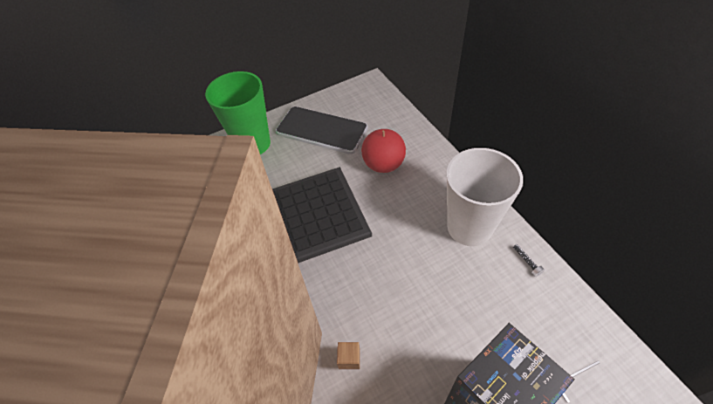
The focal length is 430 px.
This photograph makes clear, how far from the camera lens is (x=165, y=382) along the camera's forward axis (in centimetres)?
17.5

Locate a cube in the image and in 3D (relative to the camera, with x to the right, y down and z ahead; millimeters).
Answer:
(348,355), at (-9, 171, 484)

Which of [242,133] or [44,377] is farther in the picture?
[242,133]

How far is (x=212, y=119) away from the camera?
1901mm

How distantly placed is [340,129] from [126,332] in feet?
1.849

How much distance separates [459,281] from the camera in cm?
55.5

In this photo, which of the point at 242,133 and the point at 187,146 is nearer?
the point at 187,146

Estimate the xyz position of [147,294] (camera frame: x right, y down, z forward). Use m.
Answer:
(-0.097, 0.043, 0.200)

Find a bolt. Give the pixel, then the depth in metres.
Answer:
(529,261), 0.555 metres

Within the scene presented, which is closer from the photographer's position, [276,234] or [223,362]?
[223,362]

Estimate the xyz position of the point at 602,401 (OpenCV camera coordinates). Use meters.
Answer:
(0.262, 0.213, 0.464)

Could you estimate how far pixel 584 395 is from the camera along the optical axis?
46.8cm

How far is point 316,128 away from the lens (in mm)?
724

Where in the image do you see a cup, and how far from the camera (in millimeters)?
(243, 114), 623 millimeters

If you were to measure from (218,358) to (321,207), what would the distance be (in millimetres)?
403

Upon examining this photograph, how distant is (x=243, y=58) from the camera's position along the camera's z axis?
7.067 feet

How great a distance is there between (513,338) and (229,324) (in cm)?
26.6

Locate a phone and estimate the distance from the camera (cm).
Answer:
(322, 129), 72.1 cm

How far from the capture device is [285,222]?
1.981 feet

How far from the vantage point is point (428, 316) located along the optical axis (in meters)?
0.530

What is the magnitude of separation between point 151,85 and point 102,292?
213.6cm
